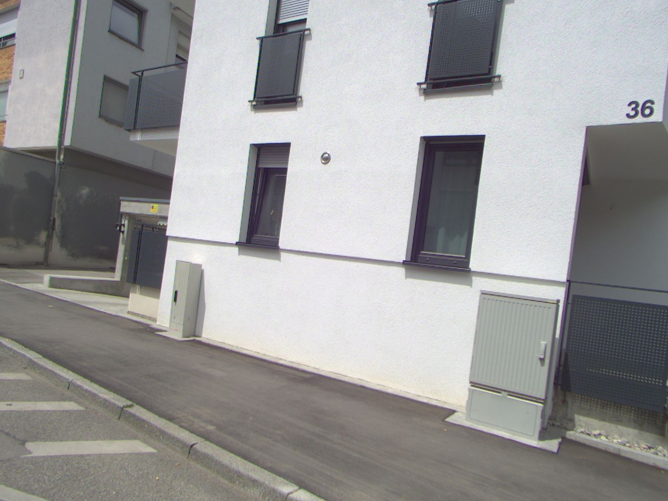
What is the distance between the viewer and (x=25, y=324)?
23.6ft

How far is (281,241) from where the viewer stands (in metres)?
6.95

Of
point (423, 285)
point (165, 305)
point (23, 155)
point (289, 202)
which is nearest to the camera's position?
point (423, 285)

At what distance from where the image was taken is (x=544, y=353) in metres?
4.53

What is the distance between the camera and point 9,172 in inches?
534

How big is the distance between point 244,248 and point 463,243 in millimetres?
3405

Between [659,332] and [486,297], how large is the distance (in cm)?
166

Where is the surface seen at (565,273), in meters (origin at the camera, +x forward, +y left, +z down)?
(4.95, -2.48, 0.24)

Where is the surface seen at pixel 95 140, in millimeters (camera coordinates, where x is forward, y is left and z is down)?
(15180, 7871, -3482)

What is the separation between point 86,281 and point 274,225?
7.04 meters

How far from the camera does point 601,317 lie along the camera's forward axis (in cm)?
478

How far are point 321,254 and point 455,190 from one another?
2.02m

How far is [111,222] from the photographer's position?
1637 centimetres

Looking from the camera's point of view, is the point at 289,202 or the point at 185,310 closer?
the point at 289,202

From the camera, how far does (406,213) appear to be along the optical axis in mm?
5964

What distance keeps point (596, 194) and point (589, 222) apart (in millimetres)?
427

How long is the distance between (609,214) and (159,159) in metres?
15.2

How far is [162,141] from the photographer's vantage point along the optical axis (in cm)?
904

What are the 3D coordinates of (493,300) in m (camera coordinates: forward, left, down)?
(4.86, -1.69, 0.51)

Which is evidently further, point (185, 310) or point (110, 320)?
point (110, 320)

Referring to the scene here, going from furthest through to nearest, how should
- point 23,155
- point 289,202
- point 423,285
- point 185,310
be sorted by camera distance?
point 23,155 > point 185,310 > point 289,202 > point 423,285

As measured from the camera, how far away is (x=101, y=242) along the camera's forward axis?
1616cm

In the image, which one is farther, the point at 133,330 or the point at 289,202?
the point at 133,330
